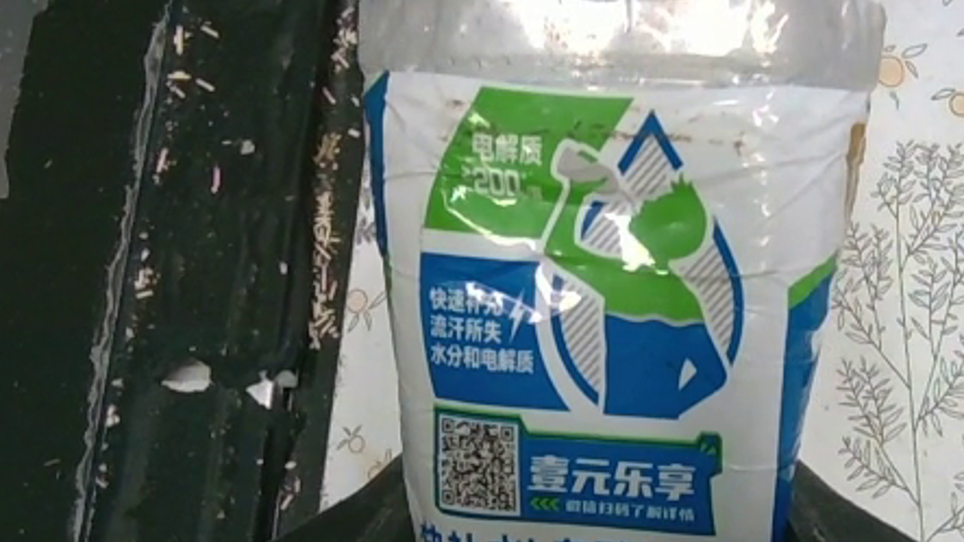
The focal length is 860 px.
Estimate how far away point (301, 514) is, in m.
0.301
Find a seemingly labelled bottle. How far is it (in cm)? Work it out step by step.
Pixel: (621, 44)
Edges: (384, 253), (834, 253)
Apparent size = 834 − 384 = 450 px
Actual size ≈ 4.9 cm
Depth = focal length × actual size ÷ apparent size = 860 × 4.9 ÷ 450 = 9.4 cm
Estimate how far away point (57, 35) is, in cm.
34.2
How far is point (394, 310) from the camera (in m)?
0.096
